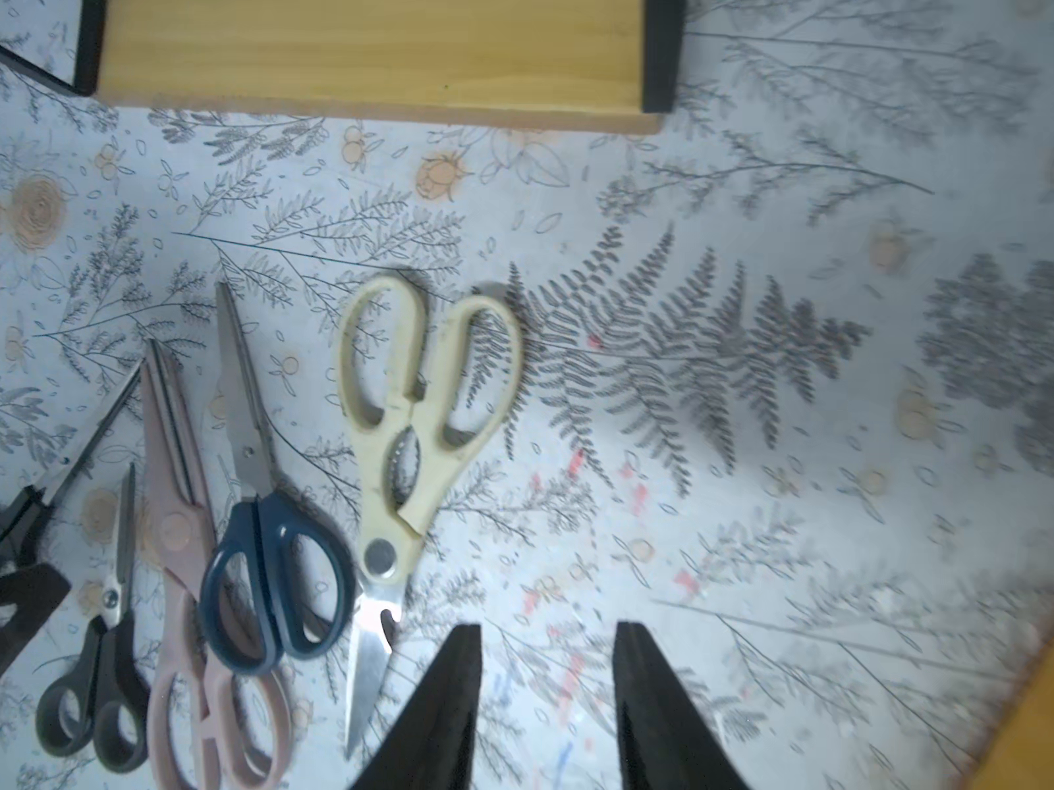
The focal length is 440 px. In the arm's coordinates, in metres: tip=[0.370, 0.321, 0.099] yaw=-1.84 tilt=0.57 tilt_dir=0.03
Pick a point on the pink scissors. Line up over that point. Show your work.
Pink scissors: at (181, 530)
Spot straight below the gripper: (588, 545)
Gap right in the image ~ -0.190 m
Gap up in the image ~ -0.002 m
Image right, in the arm's axes = (cos(yaw), sin(yaw)) = (cos(-1.84), sin(-1.84)) = (-0.266, -0.964)
Image up, in the arm's axes = (-sin(yaw), cos(yaw)) = (0.964, -0.266)
Move = gap right * image right + gap up * image up = -0.190 * (-0.266, -0.964) + (-0.002) * (0.964, -0.266) = (0.049, 0.184) m
Goal = tip + move = (0.370, 0.321) + (0.049, 0.184) = (0.419, 0.505) m
Length of the move = sqrt(0.049**2 + 0.184**2) = 0.190 m
Lined up to begin with (within 0.02 m)? 0.190 >= 0.02, so no
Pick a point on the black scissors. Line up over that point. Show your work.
Black scissors: at (102, 681)
Spot straight below the gripper: (588, 545)
Gap right in the image ~ -0.235 m
Gap up in the image ~ -0.072 m
Image right, in the arm's axes = (cos(yaw), sin(yaw)) = (cos(-1.84), sin(-1.84)) = (-0.266, -0.964)
Image up, in the arm's axes = (-sin(yaw), cos(yaw)) = (0.964, -0.266)
Move = gap right * image right + gap up * image up = -0.235 * (-0.266, -0.964) + (-0.072) * (0.964, -0.266) = (-0.007, 0.246) m
Goal = tip + move = (0.370, 0.321) + (-0.007, 0.246) = (0.363, 0.567) m
Length of the move = sqrt((-0.007)**2 + 0.246**2) = 0.246 m
Lined up to begin with (within 0.02 m)? 0.246 >= 0.02, so no
